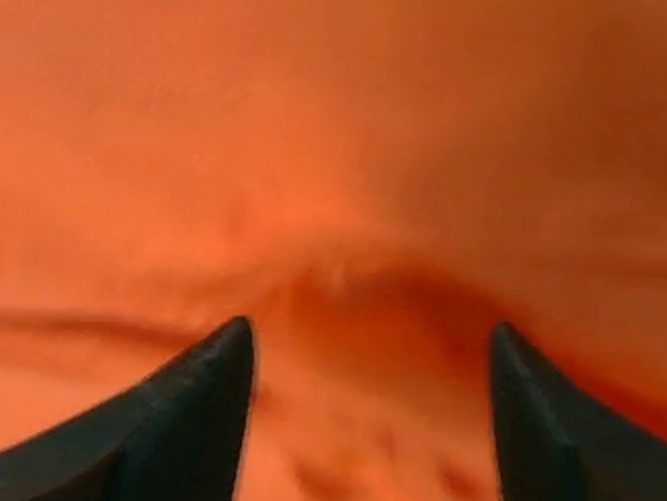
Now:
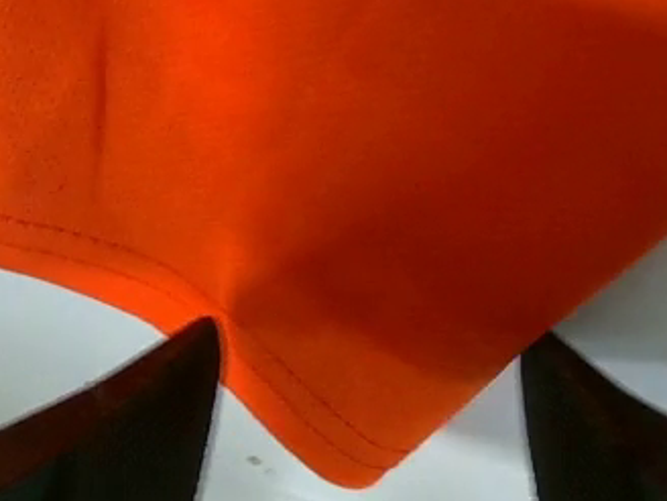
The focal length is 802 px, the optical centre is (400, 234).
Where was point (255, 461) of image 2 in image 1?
out of view
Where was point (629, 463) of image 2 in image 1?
on the gripper
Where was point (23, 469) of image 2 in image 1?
on the gripper
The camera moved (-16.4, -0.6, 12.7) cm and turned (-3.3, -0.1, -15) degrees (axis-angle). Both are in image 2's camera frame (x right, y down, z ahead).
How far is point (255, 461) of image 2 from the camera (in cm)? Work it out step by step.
In image 1: out of view, so can't triangulate
Depth ≈ 19.8 cm
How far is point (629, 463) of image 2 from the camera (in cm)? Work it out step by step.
In image 1: it moves with the camera, so can't triangulate
Depth ≈ 8.4 cm
